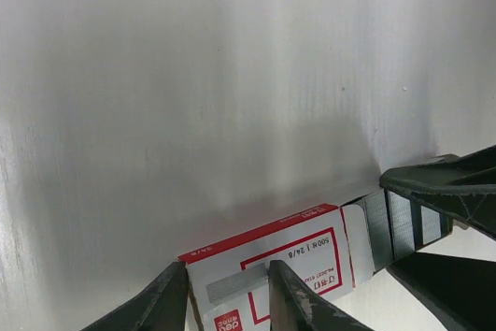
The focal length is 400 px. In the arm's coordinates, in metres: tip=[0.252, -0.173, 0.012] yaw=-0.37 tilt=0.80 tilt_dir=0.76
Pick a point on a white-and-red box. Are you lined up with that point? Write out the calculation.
White-and-red box: at (303, 239)
Where the gripper would land if lowered vertically: (226, 268)
Error right in the picture ≈ 0.031 m
Error up in the picture ≈ 0.008 m
Picture right, in the arm's axes = (cos(yaw), sin(yaw)) = (cos(-0.37), sin(-0.37)) = (0.932, -0.362)
Picture up, in the arm's axes = (-sin(yaw), cos(yaw)) = (0.362, 0.932)
Move = error right × picture right + error up × picture up = 0.031 × (0.932, -0.362) + 0.008 × (0.362, 0.932) = (0.032, -0.004) m
Goal = tip + move = (0.252, -0.173) + (0.032, -0.004) = (0.284, -0.177) m
Length of the move = √(0.032² + (-0.004)²) = 0.032 m
Lined up (within 0.02 m)? 0.032 ≥ 0.02, so no
